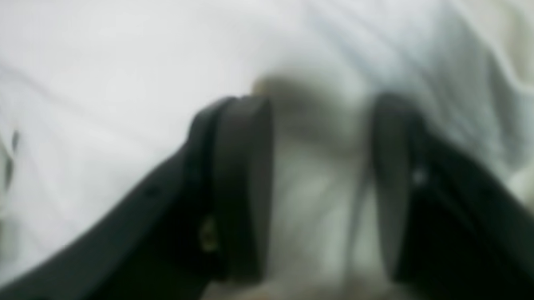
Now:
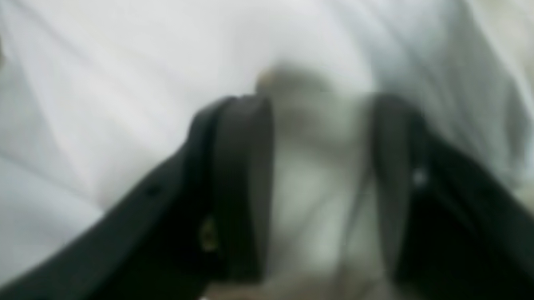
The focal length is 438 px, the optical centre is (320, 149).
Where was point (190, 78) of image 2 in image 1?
[115, 100]
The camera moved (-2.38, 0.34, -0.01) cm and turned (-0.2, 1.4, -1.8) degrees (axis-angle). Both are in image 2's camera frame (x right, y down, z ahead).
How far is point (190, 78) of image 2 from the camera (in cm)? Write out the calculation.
Match in image 1: (115, 100)
Lens distortion: small
Corrected for the turn = (115, 100) rotated by (0.2, -1.4, 1.8) degrees = (103, 91)
Disparity in x = 103 - 190 = -87 px
Pixels from centre = 103 - 320 = -217 px
Depth = (focal length * move right - pixels from centre * move ahead) / disparity = (438 * (-2.38) - (-217) * (-0.01)) / (-87) = (-1042.44 - 2.17) / (-87) = -1044.61 / (-87) = 12.0 cm
